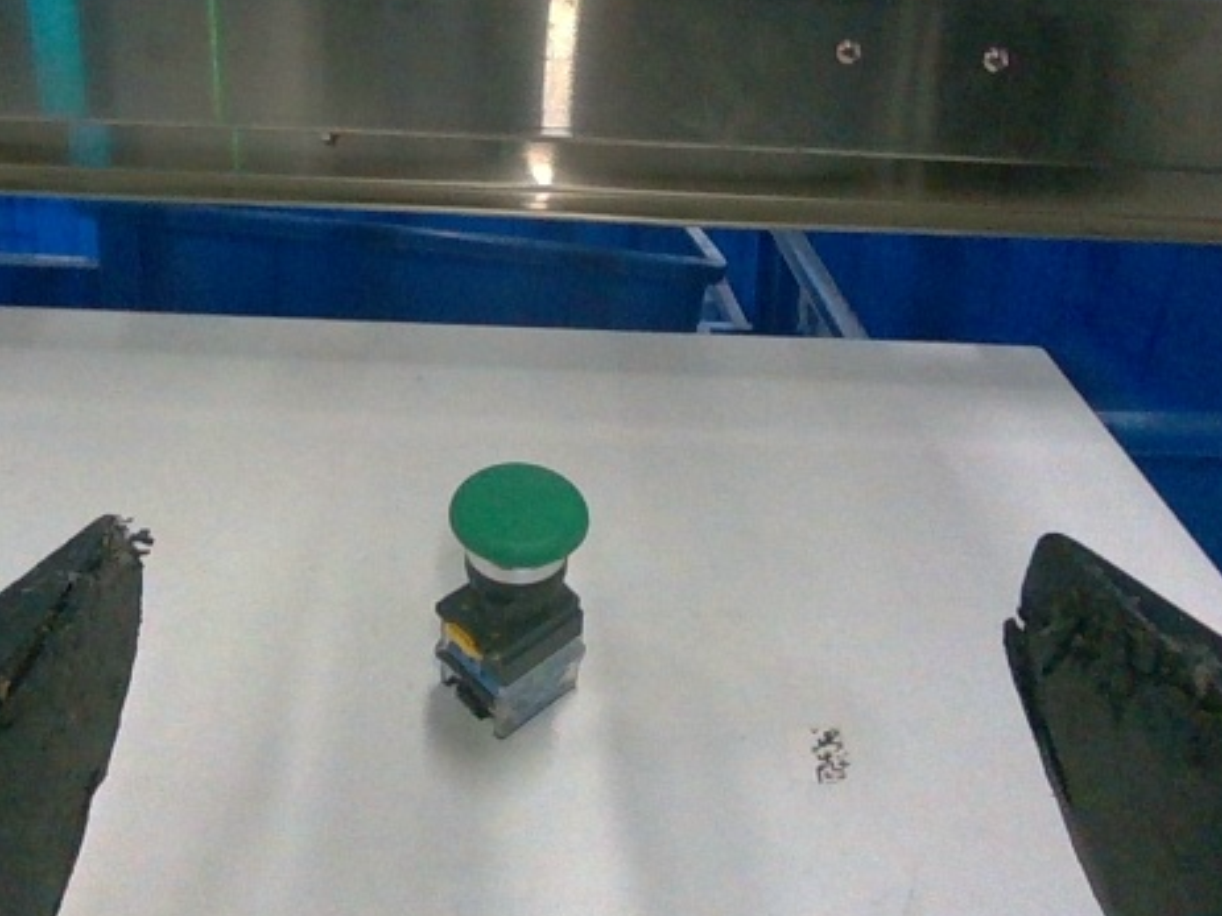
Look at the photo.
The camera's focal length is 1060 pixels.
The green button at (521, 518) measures 1.5 inches across.
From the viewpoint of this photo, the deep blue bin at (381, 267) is 30.9 inches away.
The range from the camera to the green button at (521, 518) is 11.3 inches.
